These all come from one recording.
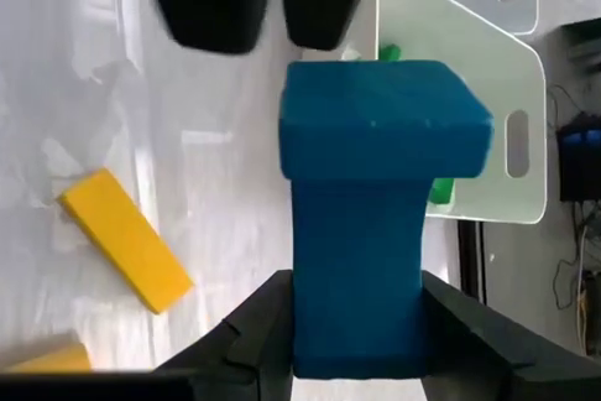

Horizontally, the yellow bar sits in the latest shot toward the left.
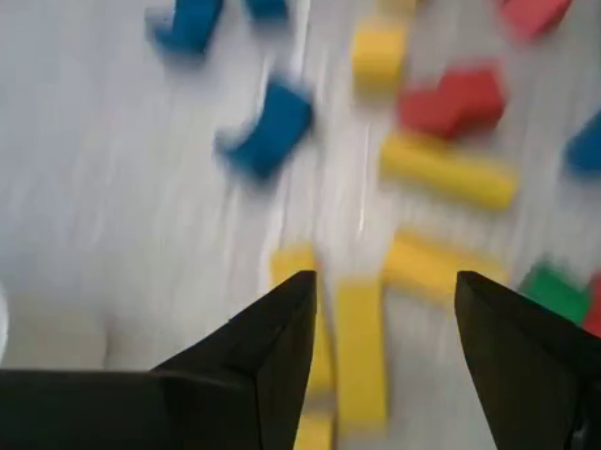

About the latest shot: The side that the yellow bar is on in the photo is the right.
